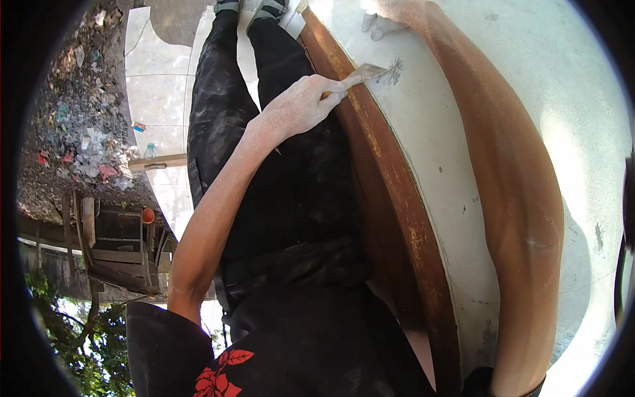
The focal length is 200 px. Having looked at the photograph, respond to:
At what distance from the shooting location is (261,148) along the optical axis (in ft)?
0.722

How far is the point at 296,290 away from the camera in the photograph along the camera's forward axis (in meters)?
0.265

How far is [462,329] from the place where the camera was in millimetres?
174

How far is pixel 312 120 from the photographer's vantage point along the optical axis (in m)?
0.242

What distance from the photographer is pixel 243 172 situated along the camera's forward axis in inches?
8.54

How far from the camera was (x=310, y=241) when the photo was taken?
0.317 m

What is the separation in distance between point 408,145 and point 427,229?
113 mm

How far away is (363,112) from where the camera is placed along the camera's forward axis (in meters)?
0.315

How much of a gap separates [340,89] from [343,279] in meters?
0.285

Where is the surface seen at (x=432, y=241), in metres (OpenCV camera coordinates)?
(0.128, 0.048, 0.225)

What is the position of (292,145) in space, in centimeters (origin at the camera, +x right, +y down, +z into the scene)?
(-6.2, -10.0, 34.0)

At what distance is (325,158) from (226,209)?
0.207 meters

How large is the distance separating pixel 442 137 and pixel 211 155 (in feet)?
1.126

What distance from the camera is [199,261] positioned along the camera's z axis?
203 millimetres

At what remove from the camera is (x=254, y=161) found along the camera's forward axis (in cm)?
22.1

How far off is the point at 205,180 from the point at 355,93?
301 mm

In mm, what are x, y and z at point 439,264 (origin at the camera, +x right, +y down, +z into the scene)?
(135, 75, 214)
